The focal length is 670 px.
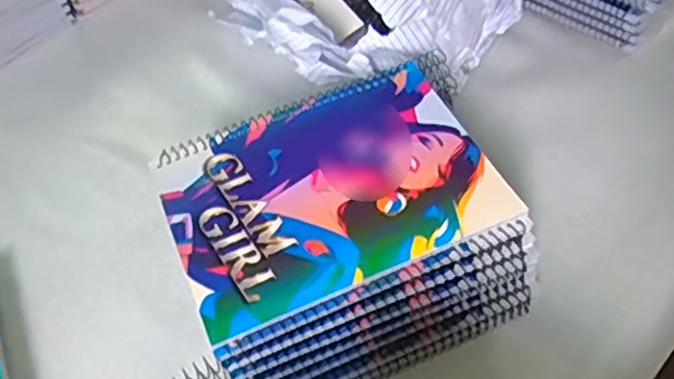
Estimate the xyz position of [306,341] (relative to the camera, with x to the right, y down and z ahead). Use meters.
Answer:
(-0.017, 0.086, 0.377)

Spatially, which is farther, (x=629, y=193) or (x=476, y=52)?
(x=476, y=52)

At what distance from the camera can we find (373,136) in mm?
438

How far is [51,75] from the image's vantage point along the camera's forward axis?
2.162 ft

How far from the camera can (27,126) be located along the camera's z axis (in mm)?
612

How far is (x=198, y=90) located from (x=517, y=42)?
296 millimetres

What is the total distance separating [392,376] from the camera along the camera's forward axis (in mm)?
423

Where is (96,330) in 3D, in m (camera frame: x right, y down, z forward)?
(-0.167, 0.098, 0.465)

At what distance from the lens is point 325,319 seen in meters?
0.374

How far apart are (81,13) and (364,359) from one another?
489 millimetres

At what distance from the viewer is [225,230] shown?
40.2 cm

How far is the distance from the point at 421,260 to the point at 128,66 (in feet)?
1.318

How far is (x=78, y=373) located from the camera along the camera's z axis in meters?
0.443

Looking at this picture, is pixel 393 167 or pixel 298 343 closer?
pixel 298 343

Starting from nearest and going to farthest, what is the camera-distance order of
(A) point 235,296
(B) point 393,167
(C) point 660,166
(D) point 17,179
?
(A) point 235,296 < (B) point 393,167 < (C) point 660,166 < (D) point 17,179

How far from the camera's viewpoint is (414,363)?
1.388ft

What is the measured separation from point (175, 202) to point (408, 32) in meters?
0.227

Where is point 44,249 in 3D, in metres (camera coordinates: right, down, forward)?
(-0.226, 0.046, 0.514)

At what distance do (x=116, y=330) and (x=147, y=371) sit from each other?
4.3 cm

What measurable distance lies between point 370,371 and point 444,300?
0.065 m

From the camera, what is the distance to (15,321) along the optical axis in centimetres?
46.9

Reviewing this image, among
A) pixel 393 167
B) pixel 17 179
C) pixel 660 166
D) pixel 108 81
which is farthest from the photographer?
pixel 108 81

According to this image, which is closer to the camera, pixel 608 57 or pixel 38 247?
pixel 38 247
